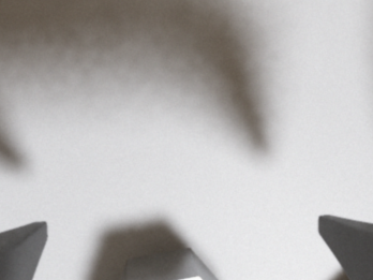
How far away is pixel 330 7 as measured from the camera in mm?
140

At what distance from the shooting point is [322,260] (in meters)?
0.156

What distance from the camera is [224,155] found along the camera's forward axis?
14.5 centimetres

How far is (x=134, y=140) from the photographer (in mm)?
140

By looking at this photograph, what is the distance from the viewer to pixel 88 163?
14.0cm

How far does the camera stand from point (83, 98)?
0.444 ft

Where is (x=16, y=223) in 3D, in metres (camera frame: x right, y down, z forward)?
(-0.058, 0.029, 0.141)

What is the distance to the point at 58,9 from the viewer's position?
129 millimetres

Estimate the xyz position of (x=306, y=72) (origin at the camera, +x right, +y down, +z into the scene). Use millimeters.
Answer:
(40, -23, 143)

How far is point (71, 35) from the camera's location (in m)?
0.131

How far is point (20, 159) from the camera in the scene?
0.137 m
